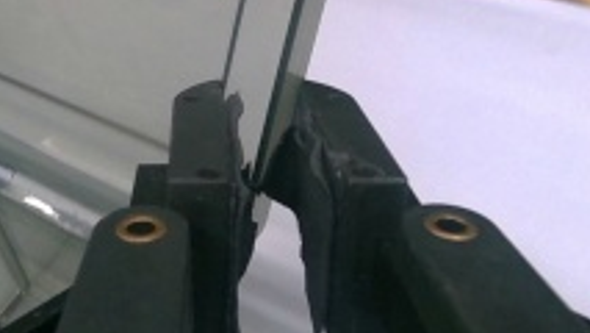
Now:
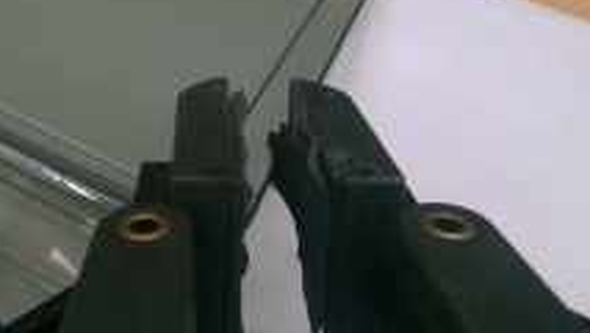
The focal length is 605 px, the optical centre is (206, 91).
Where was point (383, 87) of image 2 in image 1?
[425, 110]
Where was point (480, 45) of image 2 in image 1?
[534, 59]
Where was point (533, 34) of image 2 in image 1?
out of view
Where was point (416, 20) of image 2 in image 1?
[462, 39]
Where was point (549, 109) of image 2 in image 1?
out of view
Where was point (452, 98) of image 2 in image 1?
[502, 117]
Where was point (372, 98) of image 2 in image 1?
[413, 122]
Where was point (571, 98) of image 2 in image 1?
out of view
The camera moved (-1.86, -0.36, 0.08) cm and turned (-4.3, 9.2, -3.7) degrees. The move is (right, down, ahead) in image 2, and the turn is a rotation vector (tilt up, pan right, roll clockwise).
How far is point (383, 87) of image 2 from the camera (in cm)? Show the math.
Same point in image 1: (425, 110)
Lens distortion: small
Without the rotation = (425, 110) rotated by (4.3, -9.2, 3.7) degrees = (320, 75)
Parallax in x = 320 − 383 = -63 px
Pixels from centre = 320 − 206 = 114 px
Depth = (focal length × move right − pixels from centre × move ahead) ÷ parallax = (605 × (-1.86) − 114 × 0.08) ÷ (-63) = (-1125.3 − 9.12) ÷ (-63) = -1134.42 ÷ (-63) = 18.0 cm
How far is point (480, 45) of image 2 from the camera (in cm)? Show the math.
Same point in image 1: (534, 59)
Lens distortion: small
Without the rotation = (534, 59) rotated by (4.3, -9.2, 3.7) degrees = (421, 34)
Parallax in x = 421 − 480 = -59 px
Pixels from centre = 421 − 206 = 215 px
Depth = (focal length × move right − pixels from centre × move ahead) ÷ parallax = (605 × (-1.86) − 215 × 0.08) ÷ (-59) = (-1125.3 − 17.2) ÷ (-59) = -1142.5 ÷ (-59) = 19.4 cm
